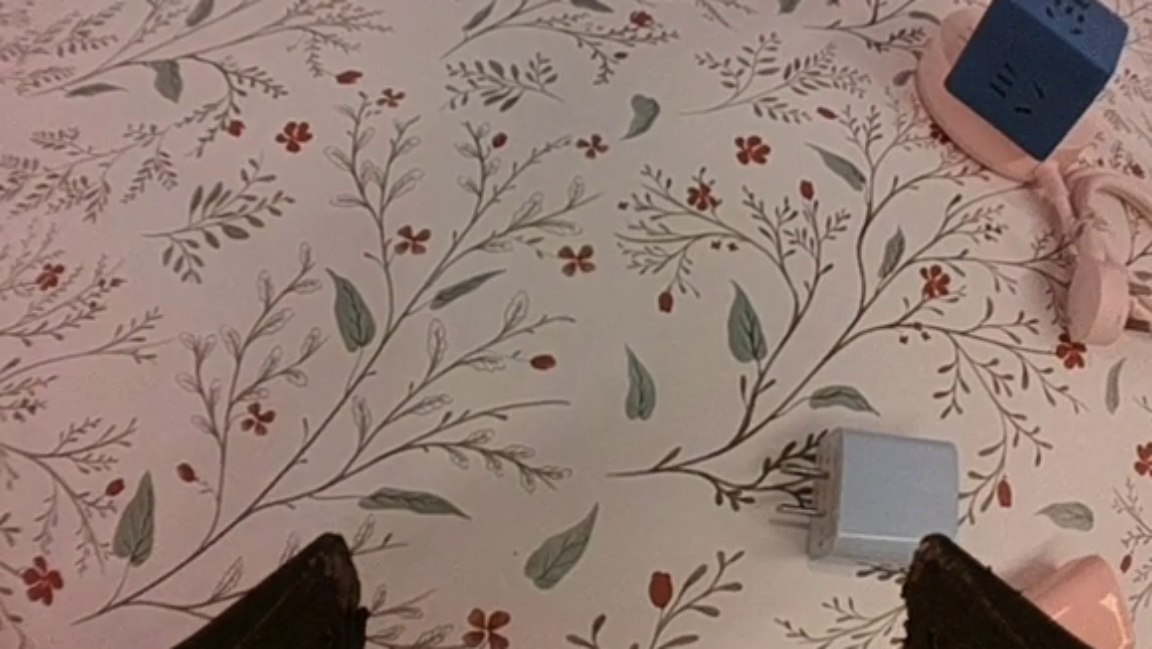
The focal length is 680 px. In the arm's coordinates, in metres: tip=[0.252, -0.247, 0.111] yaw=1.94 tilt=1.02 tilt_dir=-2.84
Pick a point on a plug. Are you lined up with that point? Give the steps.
Plug: at (888, 500)
Spot straight below the gripper: (587, 608)
Error right in the image ≈ 0.088 m
Error up in the image ≈ 0.028 m
Image right, in the arm's axes = (cos(yaw), sin(yaw)) = (cos(1.94), sin(1.94)) = (-0.361, 0.933)
Image up, in the arm's axes = (-sin(yaw), cos(yaw)) = (-0.933, -0.361)
Move = error right * image right + error up * image up = 0.088 * (-0.361, 0.933) + 0.028 * (-0.933, -0.361) = (-0.058, 0.072) m
New position = tip + move = (0.252, -0.247) + (-0.058, 0.072) = (0.194, -0.175) m
Distance to move = sqrt((-0.058)^2 + 0.072^2) = 0.092 m
Lined up (within 0.02 m)? 0.092 >= 0.02, so no
